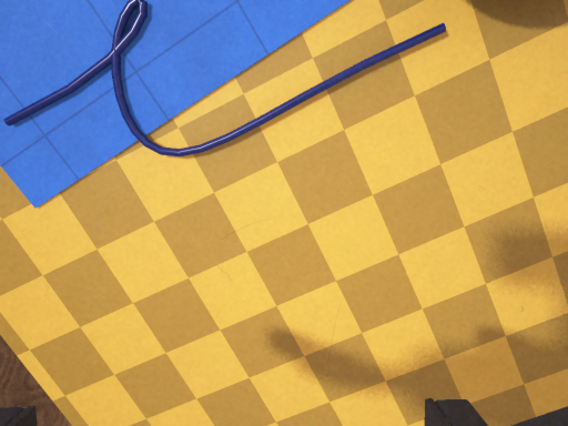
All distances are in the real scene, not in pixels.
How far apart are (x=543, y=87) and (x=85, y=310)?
275mm

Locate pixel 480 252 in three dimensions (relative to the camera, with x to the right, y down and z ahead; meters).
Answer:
(0.109, 0.022, 0.217)

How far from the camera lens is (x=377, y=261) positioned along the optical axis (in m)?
0.22

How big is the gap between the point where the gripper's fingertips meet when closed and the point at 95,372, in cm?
17.7

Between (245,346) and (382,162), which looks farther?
(245,346)

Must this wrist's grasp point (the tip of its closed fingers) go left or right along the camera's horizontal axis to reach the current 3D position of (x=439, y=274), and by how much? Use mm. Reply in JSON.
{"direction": "right", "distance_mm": 102}

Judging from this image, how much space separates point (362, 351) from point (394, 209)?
0.09 meters

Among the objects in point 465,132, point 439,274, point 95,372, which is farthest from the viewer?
point 95,372

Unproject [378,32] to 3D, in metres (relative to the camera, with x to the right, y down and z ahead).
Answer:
(0.045, -0.085, 0.186)

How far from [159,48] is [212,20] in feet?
0.10

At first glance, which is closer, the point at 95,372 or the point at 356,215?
the point at 356,215

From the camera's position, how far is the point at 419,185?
20.7cm

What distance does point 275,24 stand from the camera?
0.18m

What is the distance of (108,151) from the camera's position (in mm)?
203

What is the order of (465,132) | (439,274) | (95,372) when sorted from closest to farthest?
(465,132) → (439,274) → (95,372)

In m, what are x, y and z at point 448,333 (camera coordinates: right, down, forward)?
(0.098, 0.071, 0.232)

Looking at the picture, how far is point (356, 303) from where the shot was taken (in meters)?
0.23

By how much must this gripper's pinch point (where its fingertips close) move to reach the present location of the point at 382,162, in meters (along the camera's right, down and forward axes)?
(0.065, -0.085, 0.095)

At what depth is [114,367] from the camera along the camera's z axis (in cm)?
24.5

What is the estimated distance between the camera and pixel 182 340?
0.24 metres

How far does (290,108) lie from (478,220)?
118mm

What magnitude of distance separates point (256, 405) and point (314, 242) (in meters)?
0.12

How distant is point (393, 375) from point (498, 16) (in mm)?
203

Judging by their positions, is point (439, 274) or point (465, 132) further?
point (439, 274)

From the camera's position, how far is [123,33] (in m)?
0.18

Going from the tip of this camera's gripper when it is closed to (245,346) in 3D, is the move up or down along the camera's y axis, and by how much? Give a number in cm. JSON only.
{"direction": "down", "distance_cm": 2.3}

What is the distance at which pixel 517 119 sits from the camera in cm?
19.6
